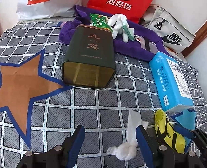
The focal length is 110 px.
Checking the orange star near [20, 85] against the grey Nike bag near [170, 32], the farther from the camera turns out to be the grey Nike bag.
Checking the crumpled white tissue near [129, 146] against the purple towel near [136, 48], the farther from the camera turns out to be the purple towel.
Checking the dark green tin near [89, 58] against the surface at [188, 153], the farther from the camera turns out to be the dark green tin near [89, 58].
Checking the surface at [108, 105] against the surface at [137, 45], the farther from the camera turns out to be the surface at [137, 45].
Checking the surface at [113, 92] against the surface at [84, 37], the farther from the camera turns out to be the surface at [113, 92].
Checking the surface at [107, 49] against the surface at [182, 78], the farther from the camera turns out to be the surface at [182, 78].
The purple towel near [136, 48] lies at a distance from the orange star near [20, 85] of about 274 mm.
